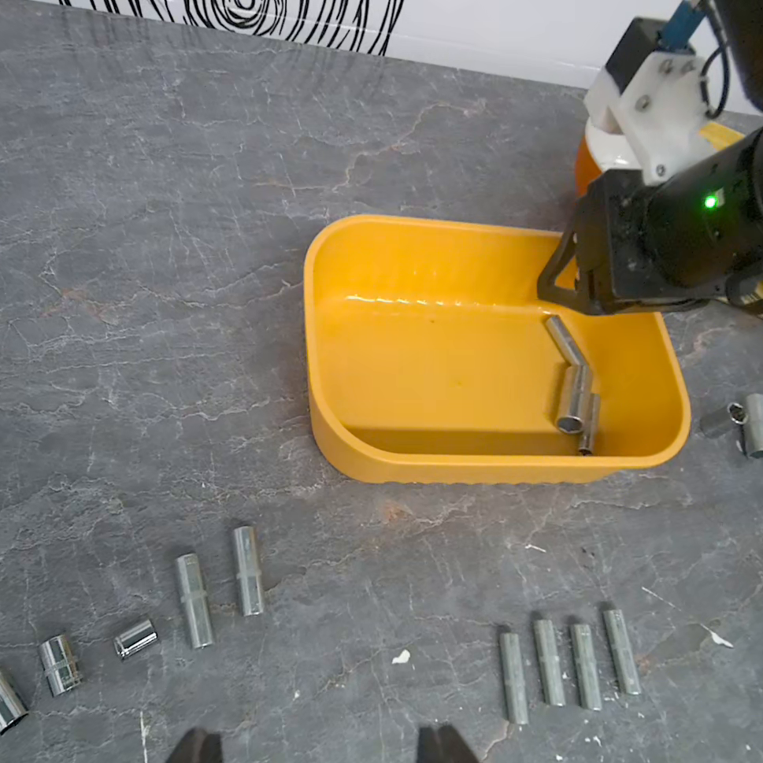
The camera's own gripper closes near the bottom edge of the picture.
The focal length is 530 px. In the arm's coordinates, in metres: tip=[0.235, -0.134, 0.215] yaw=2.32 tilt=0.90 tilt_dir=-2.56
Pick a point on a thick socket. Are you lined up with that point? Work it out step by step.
Thick socket: at (246, 540)
Going straight down, the gripper lands at: (240, 714)
Gap right in the image ≈ -0.002 m
Gap up in the image ≈ 0.086 m
Image right, in the arm's axes = (cos(yaw), sin(yaw)) = (cos(2.32), sin(2.32)) = (-0.681, 0.732)
Image up, in the arm's axes = (-sin(yaw), cos(yaw)) = (-0.732, -0.681)
Move = gap right * image right + gap up * image up = -0.002 * (-0.681, 0.732) + 0.086 * (-0.732, -0.681) = (-0.062, -0.060) m
New position = tip + move = (0.235, -0.134) + (-0.062, -0.060) = (0.173, -0.194) m
Length of the move = sqrt((-0.062)^2 + (-0.060)^2) = 0.086 m
Lined up (within 0.02 m)? 0.086 >= 0.02, so no
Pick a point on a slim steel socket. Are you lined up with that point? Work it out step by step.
Slim steel socket: at (546, 642)
Going straight down, the gripper lands at: (240, 714)
Gap right in the image ≈ 0.182 m
Gap up in the image ≈ 0.034 m
Image right, in the arm's axes = (cos(yaw), sin(yaw)) = (cos(2.32), sin(2.32)) = (-0.681, 0.732)
Image up, in the arm's axes = (-sin(yaw), cos(yaw)) = (-0.732, -0.681)
Move = gap right * image right + gap up * image up = 0.182 * (-0.681, 0.732) + 0.034 * (-0.732, -0.681) = (-0.149, 0.110) m
New position = tip + move = (0.235, -0.134) + (-0.149, 0.110) = (0.086, -0.024) m
Length of the move = sqrt((-0.149)^2 + 0.110^2) = 0.185 m
Lined up (within 0.02 m)? 0.185 >= 0.02, so no
